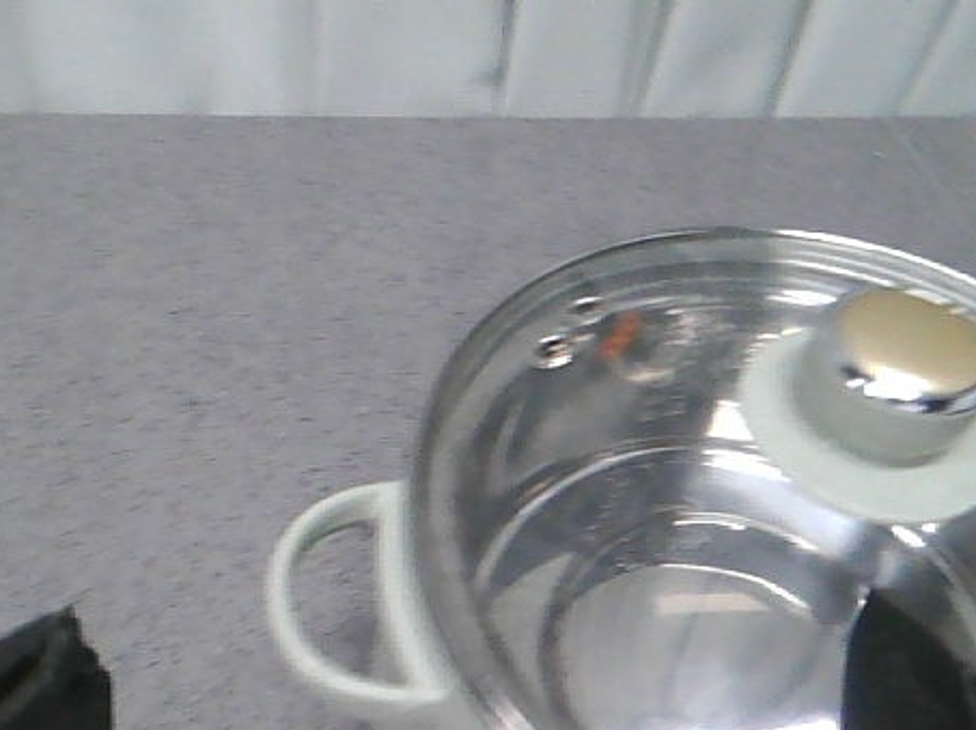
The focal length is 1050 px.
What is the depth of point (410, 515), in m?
0.284
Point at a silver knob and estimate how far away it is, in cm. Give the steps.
Location: (893, 375)
Edge pixels: (812, 336), (974, 417)
Apparent size = sqrt((974 - 812)**2 + (417 - 336)**2) = 181 px
Real size ~ 4.2 cm
Distance = focal length * real size / apparent size = 1050 * 4.2 / 181 = 24.4 cm
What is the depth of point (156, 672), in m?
0.396
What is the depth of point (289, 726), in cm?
38.6
